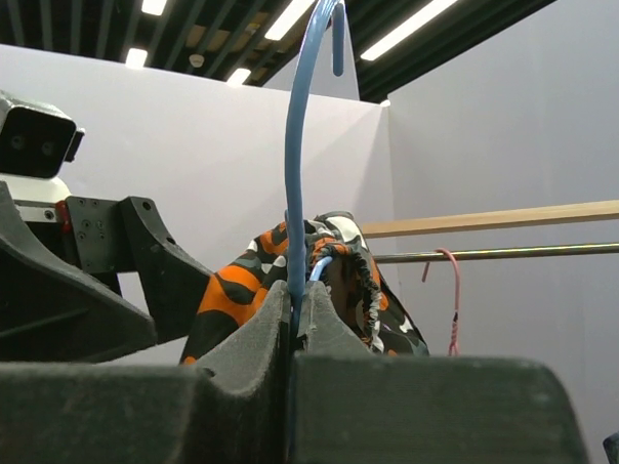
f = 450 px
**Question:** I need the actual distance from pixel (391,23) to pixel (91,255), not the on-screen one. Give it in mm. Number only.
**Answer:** 2925

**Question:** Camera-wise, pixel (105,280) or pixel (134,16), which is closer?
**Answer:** pixel (105,280)

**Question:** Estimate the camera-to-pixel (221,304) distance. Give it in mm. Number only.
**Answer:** 249

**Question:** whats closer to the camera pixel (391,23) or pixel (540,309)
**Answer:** pixel (540,309)

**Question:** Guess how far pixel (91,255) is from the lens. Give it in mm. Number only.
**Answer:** 269

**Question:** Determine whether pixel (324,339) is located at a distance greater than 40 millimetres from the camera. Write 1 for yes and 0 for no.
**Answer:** 1

